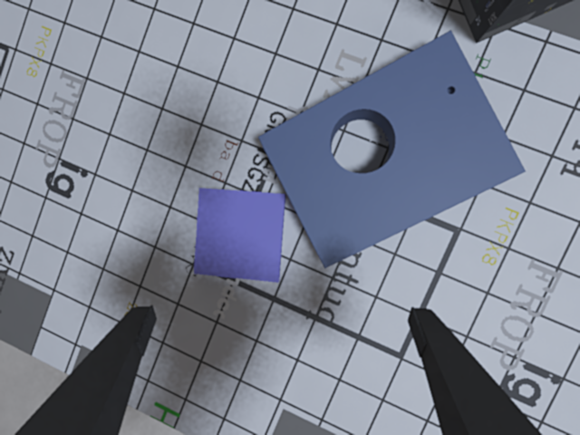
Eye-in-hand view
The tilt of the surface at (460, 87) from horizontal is 0°.
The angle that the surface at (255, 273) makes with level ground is 0°.
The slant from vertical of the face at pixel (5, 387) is 90°.
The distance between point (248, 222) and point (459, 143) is 5.5 inches.
